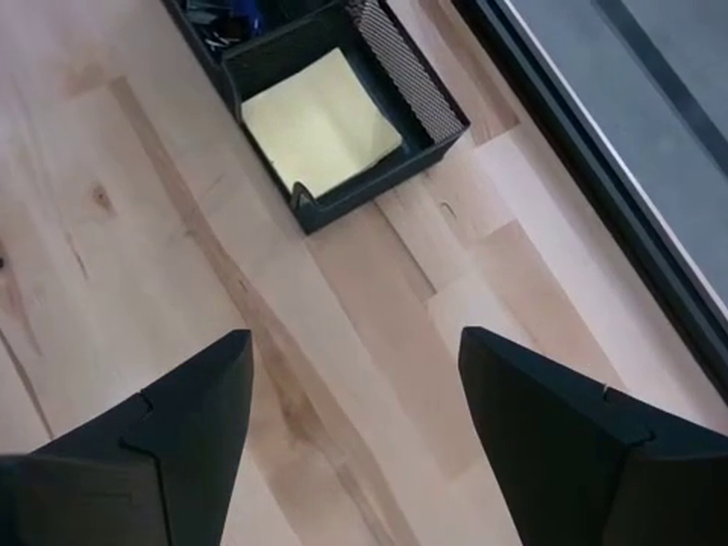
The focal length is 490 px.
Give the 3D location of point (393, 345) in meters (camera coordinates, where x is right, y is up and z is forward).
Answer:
(0.017, -0.043, 0.299)

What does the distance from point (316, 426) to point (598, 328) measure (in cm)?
18.9

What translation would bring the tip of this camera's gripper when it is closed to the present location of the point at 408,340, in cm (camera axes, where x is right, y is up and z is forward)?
(2.5, -2.2, 19.2)

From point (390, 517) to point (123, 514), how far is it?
261 mm

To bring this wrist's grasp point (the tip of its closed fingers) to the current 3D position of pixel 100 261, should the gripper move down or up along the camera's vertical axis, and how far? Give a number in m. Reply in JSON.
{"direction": "up", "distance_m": 0.025}

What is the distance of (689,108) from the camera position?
143.0 centimetres

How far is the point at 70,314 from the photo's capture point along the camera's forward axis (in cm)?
26.6

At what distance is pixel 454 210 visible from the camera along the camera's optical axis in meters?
0.32

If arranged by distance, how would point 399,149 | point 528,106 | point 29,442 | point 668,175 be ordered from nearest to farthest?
point 29,442 < point 399,149 < point 528,106 < point 668,175

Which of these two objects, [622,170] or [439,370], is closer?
[439,370]

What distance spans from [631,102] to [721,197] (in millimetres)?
345

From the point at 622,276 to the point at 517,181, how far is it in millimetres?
92

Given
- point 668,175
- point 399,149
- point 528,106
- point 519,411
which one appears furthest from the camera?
point 668,175

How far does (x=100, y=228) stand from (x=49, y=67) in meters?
0.11

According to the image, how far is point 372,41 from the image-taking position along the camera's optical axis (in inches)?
12.57

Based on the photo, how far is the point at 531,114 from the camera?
1.142 ft

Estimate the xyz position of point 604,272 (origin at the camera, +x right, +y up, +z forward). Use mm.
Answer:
(156, 0, 336)

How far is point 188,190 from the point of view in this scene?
0.964 feet

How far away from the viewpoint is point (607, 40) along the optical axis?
142.7 centimetres

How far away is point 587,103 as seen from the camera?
1.37 metres

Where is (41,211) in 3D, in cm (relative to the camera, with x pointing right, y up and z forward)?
(-18.9, 3.6, 27.4)

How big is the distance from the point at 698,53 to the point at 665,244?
1.49 m

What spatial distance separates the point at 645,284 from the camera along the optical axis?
339mm

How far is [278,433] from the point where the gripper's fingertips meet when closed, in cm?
18.9

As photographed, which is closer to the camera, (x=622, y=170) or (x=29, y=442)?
(x=29, y=442)

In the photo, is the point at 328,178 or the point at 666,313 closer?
the point at 328,178

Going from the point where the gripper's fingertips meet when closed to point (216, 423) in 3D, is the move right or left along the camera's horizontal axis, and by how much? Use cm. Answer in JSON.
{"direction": "left", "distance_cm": 2.5}
